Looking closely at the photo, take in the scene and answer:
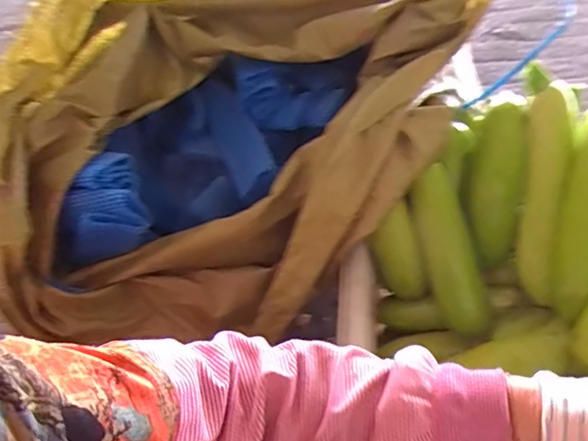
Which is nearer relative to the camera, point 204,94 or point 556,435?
point 556,435

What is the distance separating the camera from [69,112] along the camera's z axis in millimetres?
510

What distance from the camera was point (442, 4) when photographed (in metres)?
0.50

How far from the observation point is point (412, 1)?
0.50 metres

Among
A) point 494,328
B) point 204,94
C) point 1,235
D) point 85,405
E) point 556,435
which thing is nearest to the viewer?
point 85,405

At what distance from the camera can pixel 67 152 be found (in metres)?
0.51

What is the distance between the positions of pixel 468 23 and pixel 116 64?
1.203 feet

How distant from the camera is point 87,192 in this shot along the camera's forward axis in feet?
1.59

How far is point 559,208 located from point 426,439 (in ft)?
1.05

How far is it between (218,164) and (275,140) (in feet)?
0.24

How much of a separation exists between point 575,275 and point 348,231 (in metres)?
0.22

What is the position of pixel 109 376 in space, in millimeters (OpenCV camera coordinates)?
(-84, 72, 238)

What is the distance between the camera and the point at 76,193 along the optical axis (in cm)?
48.5

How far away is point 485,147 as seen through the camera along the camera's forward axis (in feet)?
1.78

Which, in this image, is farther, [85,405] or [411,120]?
[411,120]

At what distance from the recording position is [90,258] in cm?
53.0

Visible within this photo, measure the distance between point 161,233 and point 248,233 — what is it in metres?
0.10

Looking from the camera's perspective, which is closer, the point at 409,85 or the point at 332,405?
the point at 332,405

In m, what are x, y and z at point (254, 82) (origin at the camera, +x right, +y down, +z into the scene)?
(-0.042, -0.154, 0.578)

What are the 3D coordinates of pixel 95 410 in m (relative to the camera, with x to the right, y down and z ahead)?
(-0.082, 0.080, 0.216)

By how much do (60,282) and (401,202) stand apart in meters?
0.35

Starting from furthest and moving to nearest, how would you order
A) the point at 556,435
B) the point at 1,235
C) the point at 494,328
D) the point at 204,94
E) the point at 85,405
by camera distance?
the point at 204,94
the point at 494,328
the point at 1,235
the point at 556,435
the point at 85,405

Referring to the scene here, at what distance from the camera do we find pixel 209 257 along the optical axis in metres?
0.53
